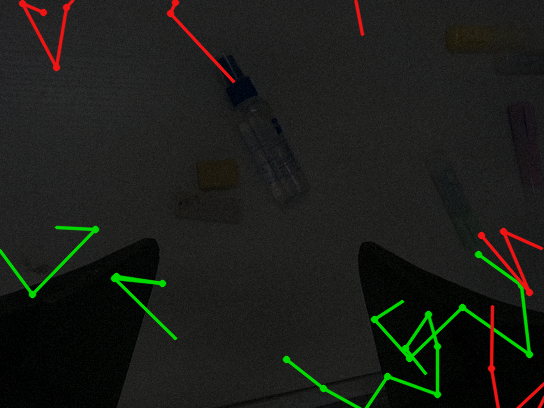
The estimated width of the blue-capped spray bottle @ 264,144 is 3.2 cm.
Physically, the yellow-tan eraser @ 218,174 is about 3.4 cm in length.
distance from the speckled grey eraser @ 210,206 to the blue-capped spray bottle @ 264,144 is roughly 6.7 cm
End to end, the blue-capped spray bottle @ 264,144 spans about 12.9 cm.
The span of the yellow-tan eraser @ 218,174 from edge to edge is 2.3 cm.
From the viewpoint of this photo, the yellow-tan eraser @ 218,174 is 27.2 cm away.
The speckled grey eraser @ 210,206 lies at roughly 27.3 cm from the camera.
